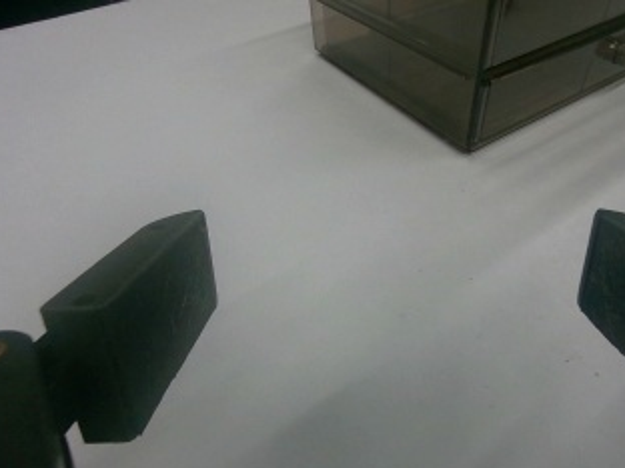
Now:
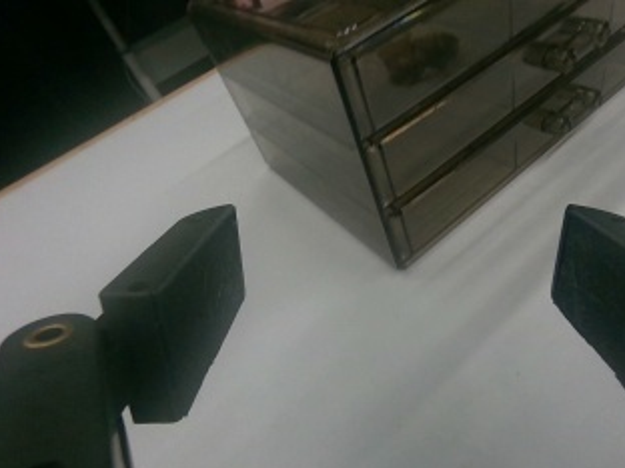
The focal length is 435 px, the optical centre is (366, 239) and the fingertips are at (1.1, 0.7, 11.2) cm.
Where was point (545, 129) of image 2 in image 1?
[617, 59]
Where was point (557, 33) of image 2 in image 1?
out of view
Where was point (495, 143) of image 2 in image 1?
[578, 52]
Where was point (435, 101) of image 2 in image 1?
out of view
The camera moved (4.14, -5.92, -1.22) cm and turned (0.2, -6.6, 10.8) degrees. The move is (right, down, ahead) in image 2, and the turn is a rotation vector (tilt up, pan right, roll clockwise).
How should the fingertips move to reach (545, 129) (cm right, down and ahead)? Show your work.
Same point in image 1: (617, 59)
Lens distortion: small
Corrected for the turn = (617, 59) rotated by (-0.2, 6.6, -10.8) degrees = (646, -4)
Disparity in y = -4 − 129 = -133 px
Pixels from centre = -4 − 239 = -243 px
Depth = (focal length × move down − pixels from centre × move ahead) ÷ disparity = (435 × (-5.92) − (-243) × (-1.22)) ÷ (-133) = (-2575.2 − 296.46) ÷ (-133) = -2871.66 ÷ (-133) = 21.6 cm
Right of the camera = (x − centre x) × depth ÷ focal length = (545 − 366) × 21.6 ÷ 435 = 8.9 cm
Down from the camera = (y − centre y) × depth ÷ focal length = (129 − 239) × 21.6 ÷ 435 = -5.5 cm
From the fingertips = (right, down, depth) − fingertips = (8.9, -5.5, 21.6) − (1.1, 0.7, 11.2) = (7.8, -6.2, 10.4) cm
If I closed now, would that point be between the fingertips? no
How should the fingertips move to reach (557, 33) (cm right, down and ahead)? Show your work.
Same point in image 1: out of view, so can't triangulate
Depth ≈ 18.7 cm
Right of the camera ≈ 8.3 cm
Down from the camera ≈ -9.0 cm
From the fingertips = (right, down, depth) − fingertips = (8.3, -9.0, 18.7) − (1.1, 0.7, 11.2) = (7.2, -9.7, 7.5) cm
If I closed now, would that point be between the fingertips? no
